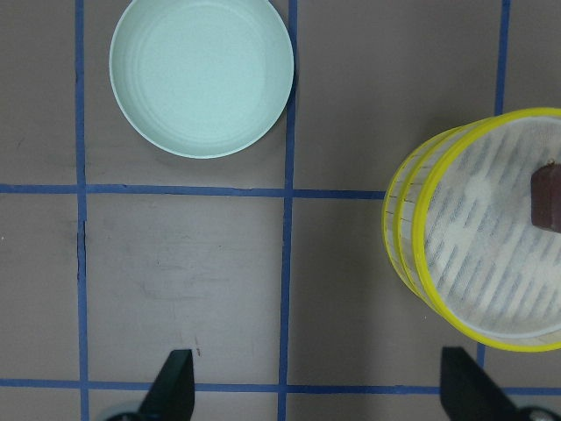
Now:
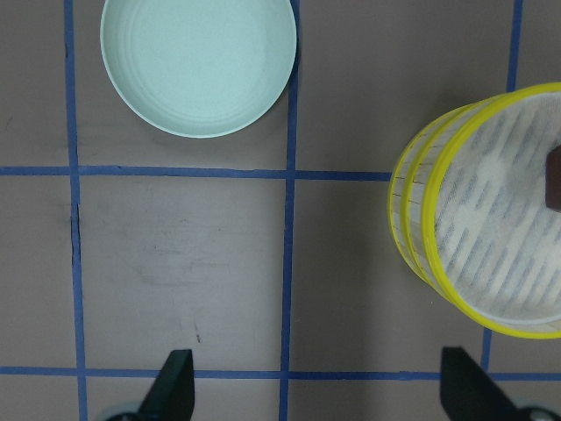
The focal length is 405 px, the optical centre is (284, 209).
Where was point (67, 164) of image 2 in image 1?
[75, 183]
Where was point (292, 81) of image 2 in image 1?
[290, 104]
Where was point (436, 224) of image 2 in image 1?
[427, 241]
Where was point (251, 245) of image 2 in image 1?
[250, 260]
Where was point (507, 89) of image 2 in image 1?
[495, 112]
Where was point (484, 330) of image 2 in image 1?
[477, 344]
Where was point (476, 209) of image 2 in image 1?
[465, 226]
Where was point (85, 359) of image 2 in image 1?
[88, 372]
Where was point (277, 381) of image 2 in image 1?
[275, 394]
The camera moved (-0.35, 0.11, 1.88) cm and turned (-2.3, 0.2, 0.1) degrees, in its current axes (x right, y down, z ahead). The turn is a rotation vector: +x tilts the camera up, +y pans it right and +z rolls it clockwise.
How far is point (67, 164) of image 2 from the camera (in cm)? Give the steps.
Same point in image 1: (75, 183)
Lens distortion: small
Without the rotation = (75, 183) rotated by (2.3, -0.2, -0.1) degrees = (72, 167)
Parallax in x = 72 - 67 = 5 px, too small to triangulate
Depth by eye: about 45.3 cm
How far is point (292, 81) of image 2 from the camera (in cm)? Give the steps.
Same point in image 1: (290, 104)
Lens distortion: small
Without the rotation = (290, 104) rotated by (2.3, -0.2, -0.1) degrees = (288, 86)
Parallax in y = 86 - 81 = 5 px, too small to triangulate
Depth by eye: about 44.7 cm
